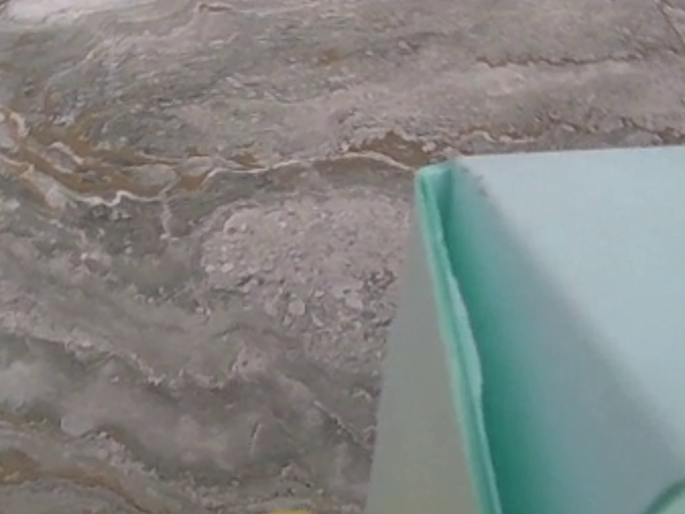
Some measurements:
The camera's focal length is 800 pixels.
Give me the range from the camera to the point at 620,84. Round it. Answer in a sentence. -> Along the camera's viewing axis, the point at 620,84 is 0.24 m out.
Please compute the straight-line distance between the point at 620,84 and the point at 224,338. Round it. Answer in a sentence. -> The distance from the point at 620,84 to the point at 224,338 is 0.15 m.
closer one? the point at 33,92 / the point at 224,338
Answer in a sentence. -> Between the point at 33,92 and the point at 224,338, the one more in the foreground is the point at 224,338.
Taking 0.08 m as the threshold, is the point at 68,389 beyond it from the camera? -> Yes.
